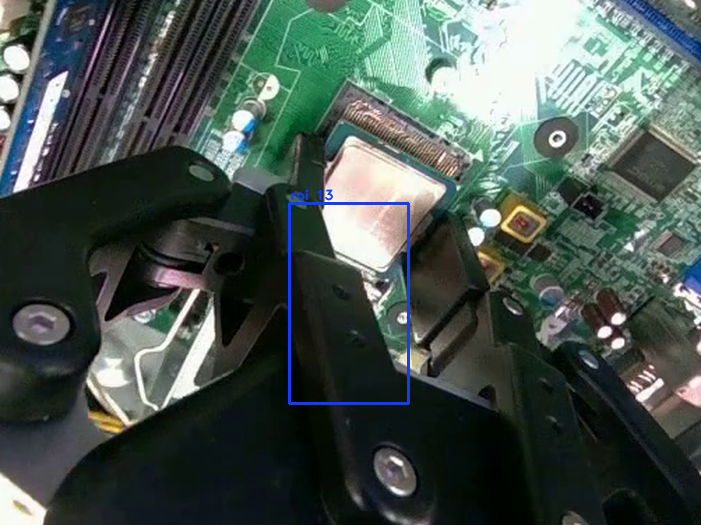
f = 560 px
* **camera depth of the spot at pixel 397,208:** 15.3 centimetres.
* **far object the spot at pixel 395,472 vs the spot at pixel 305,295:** The spot at pixel 305,295.
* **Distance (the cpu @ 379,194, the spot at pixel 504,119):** 4.0 centimetres.
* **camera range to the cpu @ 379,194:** 15.0 centimetres.
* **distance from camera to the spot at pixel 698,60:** 13.3 centimetres.
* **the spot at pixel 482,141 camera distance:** 15.5 centimetres.
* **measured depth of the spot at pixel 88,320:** 6.9 centimetres.
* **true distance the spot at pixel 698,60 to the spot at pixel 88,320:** 14.5 centimetres.
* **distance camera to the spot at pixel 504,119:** 15.1 centimetres.
